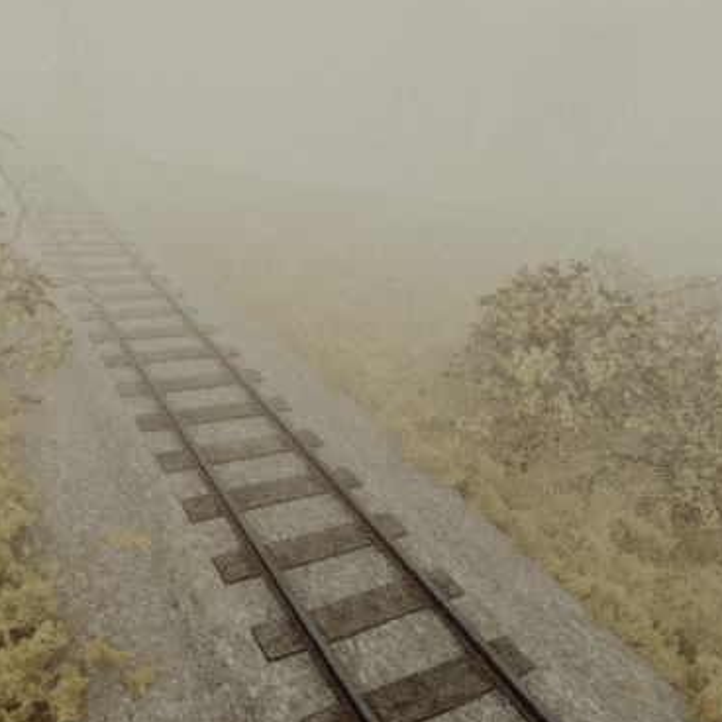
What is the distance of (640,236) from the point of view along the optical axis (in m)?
32.8

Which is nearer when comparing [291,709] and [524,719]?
[291,709]

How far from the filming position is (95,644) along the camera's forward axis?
18.2ft

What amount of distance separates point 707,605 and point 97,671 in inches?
282

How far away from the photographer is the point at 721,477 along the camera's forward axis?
31.4 ft

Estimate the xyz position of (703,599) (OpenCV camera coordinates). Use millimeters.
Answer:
(4134, 2942, 8370)

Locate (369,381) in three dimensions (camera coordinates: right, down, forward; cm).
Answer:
(9, 38, 1191)

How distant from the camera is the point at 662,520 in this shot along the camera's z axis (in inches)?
383

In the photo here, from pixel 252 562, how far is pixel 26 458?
3701 millimetres

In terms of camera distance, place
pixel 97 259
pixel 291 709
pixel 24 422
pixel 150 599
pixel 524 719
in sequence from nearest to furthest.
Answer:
pixel 291 709, pixel 524 719, pixel 150 599, pixel 24 422, pixel 97 259

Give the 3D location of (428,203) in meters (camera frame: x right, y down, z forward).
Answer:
(3.02, -7.60, 30.99)

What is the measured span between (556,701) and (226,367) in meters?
7.05

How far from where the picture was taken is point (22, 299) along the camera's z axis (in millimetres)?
8700

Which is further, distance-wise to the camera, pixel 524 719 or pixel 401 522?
pixel 401 522

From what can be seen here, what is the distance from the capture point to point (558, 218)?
34770mm

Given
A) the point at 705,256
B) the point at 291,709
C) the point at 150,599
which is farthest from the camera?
the point at 705,256

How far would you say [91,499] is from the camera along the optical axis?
751 centimetres

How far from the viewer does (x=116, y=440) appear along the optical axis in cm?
856

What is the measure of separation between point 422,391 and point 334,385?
2.32 metres

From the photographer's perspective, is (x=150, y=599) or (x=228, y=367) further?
(x=228, y=367)
